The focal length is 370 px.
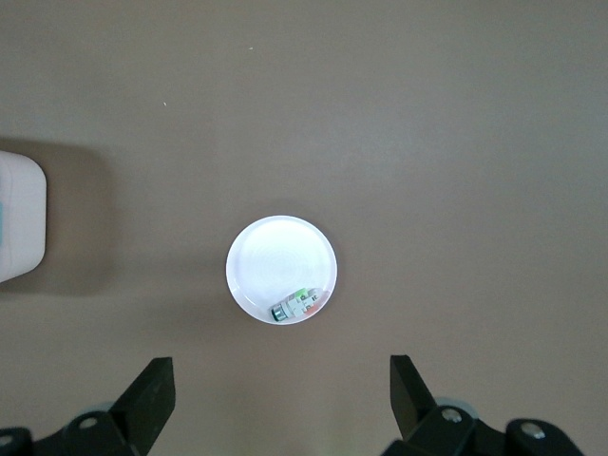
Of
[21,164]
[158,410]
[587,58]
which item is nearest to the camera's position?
[158,410]

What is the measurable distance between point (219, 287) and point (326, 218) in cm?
21.6

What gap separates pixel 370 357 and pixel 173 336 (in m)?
0.34

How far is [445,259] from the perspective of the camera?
62.7cm

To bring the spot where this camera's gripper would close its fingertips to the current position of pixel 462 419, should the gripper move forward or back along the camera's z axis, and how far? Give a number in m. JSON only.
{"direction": "back", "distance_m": 0.062}

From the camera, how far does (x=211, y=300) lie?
63.2cm

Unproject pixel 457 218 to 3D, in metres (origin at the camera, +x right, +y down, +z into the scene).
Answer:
(0.256, -0.019, 0.620)

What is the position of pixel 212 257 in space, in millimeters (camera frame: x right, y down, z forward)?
(-159, 48, 625)

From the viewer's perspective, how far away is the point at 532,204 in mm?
619

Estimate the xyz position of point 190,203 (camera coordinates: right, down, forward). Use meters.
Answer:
(-0.194, -0.043, 0.616)

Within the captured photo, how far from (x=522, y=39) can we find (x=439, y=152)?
0.738 ft

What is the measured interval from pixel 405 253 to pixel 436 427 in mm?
542

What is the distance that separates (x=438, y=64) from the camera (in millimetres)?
596

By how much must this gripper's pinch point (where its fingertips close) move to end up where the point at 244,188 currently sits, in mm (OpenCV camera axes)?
(-92, -128, 450)

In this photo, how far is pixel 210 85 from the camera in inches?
23.52

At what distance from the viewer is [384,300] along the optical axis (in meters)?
0.63

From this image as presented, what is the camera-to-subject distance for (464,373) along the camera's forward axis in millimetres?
646

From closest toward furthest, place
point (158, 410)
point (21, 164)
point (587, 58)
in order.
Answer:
point (158, 410), point (21, 164), point (587, 58)

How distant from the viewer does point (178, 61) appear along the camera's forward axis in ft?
1.95

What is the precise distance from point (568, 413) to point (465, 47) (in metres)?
0.67

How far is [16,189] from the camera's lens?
51.9cm

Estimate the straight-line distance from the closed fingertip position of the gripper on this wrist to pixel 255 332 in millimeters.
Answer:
494

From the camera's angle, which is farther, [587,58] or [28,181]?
[587,58]

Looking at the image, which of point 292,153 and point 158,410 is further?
point 292,153

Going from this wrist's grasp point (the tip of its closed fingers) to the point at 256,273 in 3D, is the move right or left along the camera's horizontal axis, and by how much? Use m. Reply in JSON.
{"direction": "left", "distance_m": 0.072}

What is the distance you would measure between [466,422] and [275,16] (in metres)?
0.64
